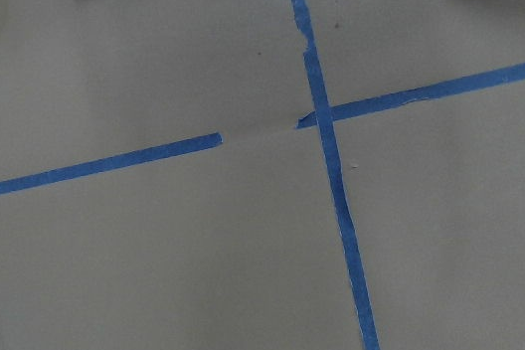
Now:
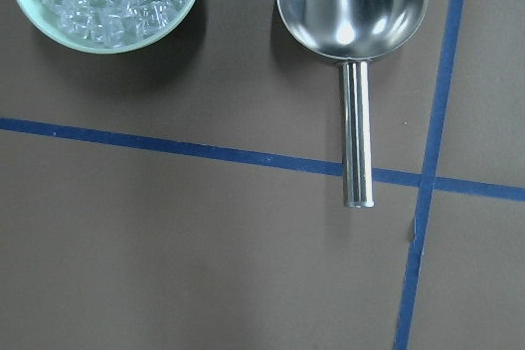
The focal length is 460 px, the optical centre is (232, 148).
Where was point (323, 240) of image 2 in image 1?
out of view
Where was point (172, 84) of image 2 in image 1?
out of view
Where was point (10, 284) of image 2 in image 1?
[512, 286]
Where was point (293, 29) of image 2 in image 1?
out of view
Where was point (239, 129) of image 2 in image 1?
out of view
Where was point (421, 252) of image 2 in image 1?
out of view
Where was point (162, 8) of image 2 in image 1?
out of view
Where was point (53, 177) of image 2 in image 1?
[522, 132]
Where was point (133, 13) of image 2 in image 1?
out of view
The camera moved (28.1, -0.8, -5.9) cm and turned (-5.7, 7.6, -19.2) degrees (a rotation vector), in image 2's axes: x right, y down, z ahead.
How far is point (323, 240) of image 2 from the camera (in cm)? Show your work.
Match in image 1: out of view, so can't triangulate
Estimated depth ≈ 34.9 cm
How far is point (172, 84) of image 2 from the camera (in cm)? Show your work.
Match in image 1: out of view, so can't triangulate
Estimated depth ≈ 35.4 cm
